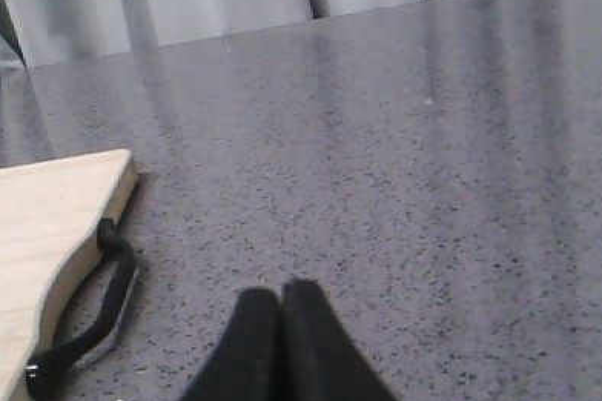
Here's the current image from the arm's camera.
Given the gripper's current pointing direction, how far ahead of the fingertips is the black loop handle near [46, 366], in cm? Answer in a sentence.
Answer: Moving straight along its axis, the tool tip reaches the level of the black loop handle near [46, 366] after 12.1 cm.
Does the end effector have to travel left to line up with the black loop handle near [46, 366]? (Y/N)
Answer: Y
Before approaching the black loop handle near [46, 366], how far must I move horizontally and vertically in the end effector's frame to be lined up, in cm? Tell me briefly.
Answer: The gripper should go 8.3 cm left and 9.8 cm down.
